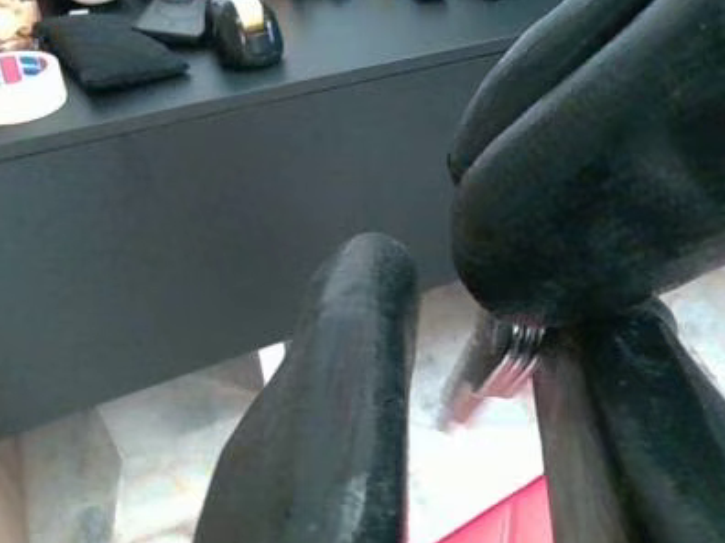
Camera-to-surface at column 623, row 286 range? Use centimetres. Leave out the unit.
6.7
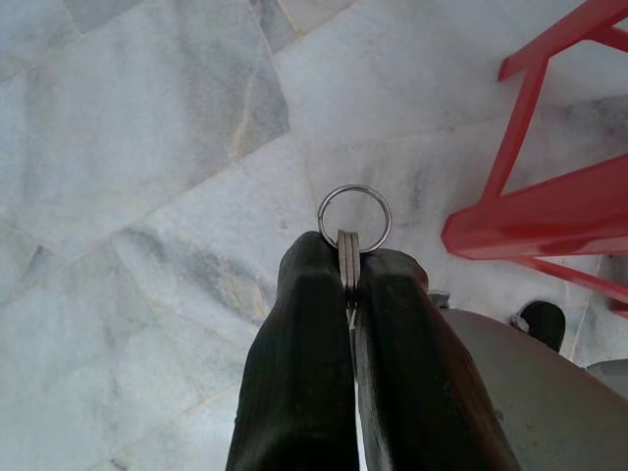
Camera-to-keys seen at column 350, row 271 range? Use centimetres. Leave out the unit.
8.1
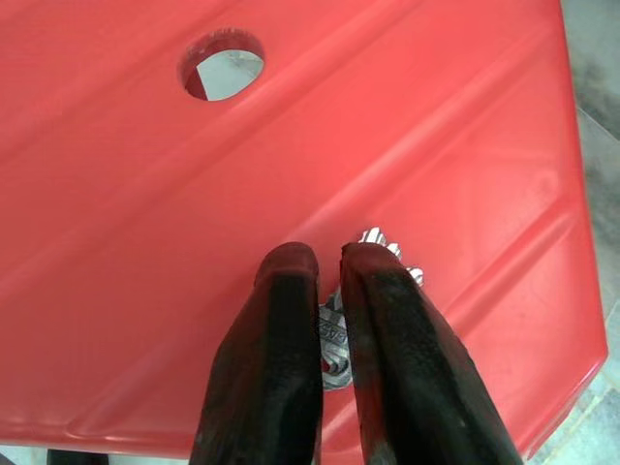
Camera-to-surface at column 336, row 231 range? Use centimetres. Leave out the unit.
12.0
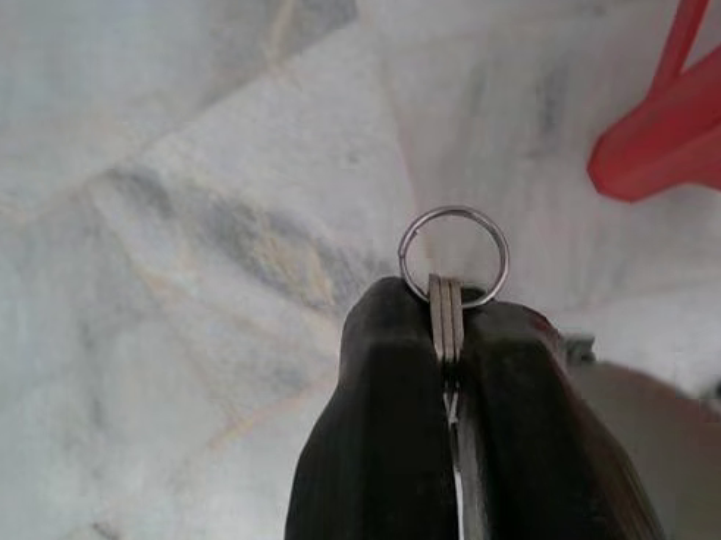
Camera-to-surface at column 213, row 21 range? Use centimetres. Leave out the unit.
67.3
